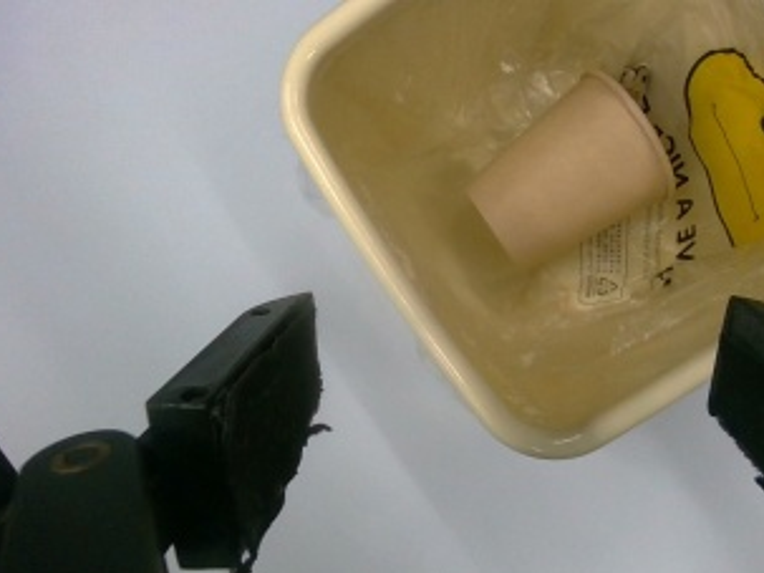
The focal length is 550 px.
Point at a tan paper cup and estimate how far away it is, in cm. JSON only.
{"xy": [581, 170], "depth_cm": 24.0}
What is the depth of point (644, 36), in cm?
24.1
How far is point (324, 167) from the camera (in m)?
0.166
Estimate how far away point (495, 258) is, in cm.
30.2
